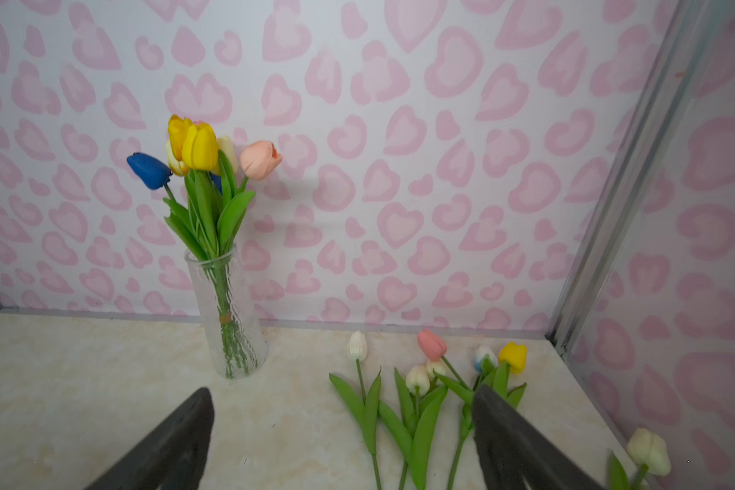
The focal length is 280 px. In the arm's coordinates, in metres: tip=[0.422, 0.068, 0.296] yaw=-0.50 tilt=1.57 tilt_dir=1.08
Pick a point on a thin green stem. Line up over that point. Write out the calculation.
Thin green stem: pixel (642, 468)
Where the gripper would land: below the picture
Offset right in the picture ≈ 0.333 m
Offset up in the picture ≈ 0.110 m
Picture right, in the arm's axes = (cos(yaw), sin(yaw)) = (cos(-0.50), sin(-0.50)) = (0.878, -0.479)
Picture up, in the arm's axes = (-sin(yaw), cos(yaw)) = (0.479, 0.878)
Move = offset right × picture right + offset up × picture up = 0.333 × (0.878, -0.479) + 0.110 × (0.479, 0.878) = (0.345, -0.063) m
Target = tip + move = (0.422, 0.068) + (0.345, -0.063) = (0.767, 0.005) m
Distance to move = √(0.345² + (-0.063)²) = 0.351 m
Lined up already (within 0.02 m)? 0.351 ≥ 0.02, so no
